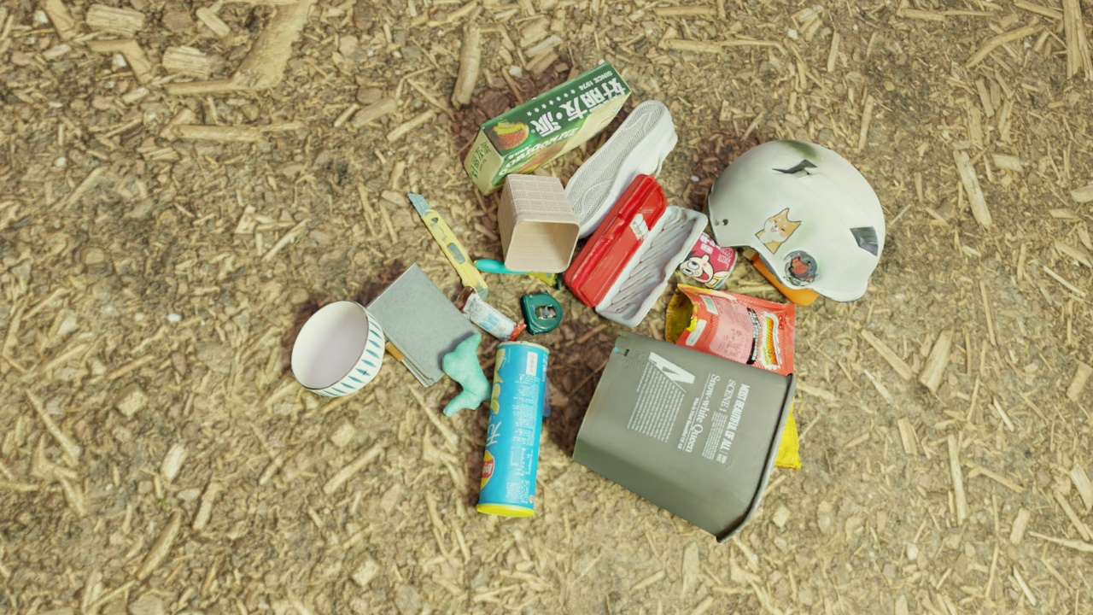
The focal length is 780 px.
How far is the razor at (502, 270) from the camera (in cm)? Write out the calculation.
Edges: (474, 262), (562, 282)
Actual size parallel to the image plane ≈ 12.5 cm
Apparent size = √((562 - 474)² + (282 - 262)²) = 90 px
Depth = focal length × actual size / apparent size = 780 × 12.5 / 90 = 108.3 cm
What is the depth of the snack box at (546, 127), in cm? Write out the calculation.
Edges: (465, 171), (627, 84)
Actual size parallel to the image plane ≈ 26.2 cm
Apparent size = √((627 - 465)² + (171 - 84)²) = 184 px
Depth = focal length × actual size / apparent size = 780 × 26.2 / 184 = 111.1 cm
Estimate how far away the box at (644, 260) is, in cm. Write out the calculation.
Edges: (664, 191), (583, 303)
Actual size parallel to the image plane ≈ 19.0 cm
Apparent size = √((664 - 583)² + (303 - 191)²) = 138 px
Depth = focal length × actual size / apparent size = 780 × 19.0 / 138 = 107.4 cm
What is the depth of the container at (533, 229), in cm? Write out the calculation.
Edges: (537, 175), (537, 272)
Actual size parallel to the image plane ≈ 13.2 cm
Apparent size = 272 - 175 = 97 px
Depth = focal length × actual size / apparent size = 780 × 13.2 / 97 = 106.1 cm
